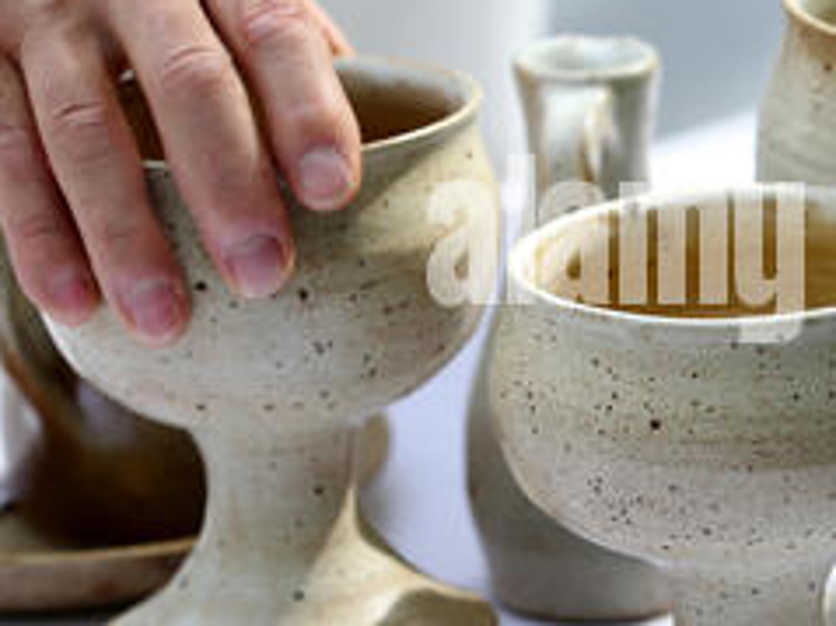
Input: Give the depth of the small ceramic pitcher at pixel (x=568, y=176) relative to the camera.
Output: Around 92.2 centimeters.
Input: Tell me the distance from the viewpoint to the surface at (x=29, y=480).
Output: Depth: 98.5 centimeters.
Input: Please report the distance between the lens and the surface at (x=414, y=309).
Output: It's 86.9 centimeters away.
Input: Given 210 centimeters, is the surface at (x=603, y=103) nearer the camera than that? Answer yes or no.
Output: yes
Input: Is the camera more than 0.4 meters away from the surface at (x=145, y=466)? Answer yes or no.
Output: yes
